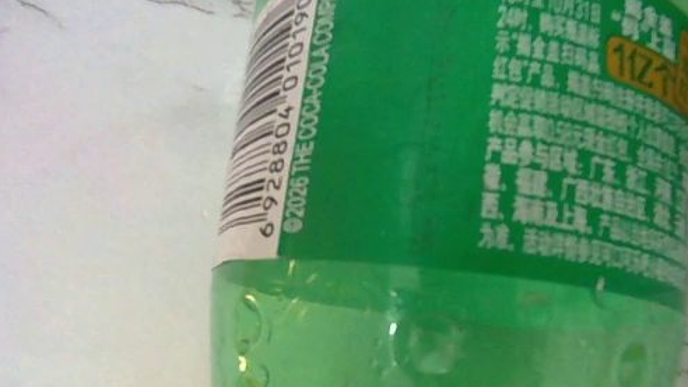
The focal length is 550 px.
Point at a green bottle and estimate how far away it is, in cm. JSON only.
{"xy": [449, 287], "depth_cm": 6.1}
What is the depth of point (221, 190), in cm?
11.4
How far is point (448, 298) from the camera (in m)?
0.061
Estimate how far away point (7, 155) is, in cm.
11.7
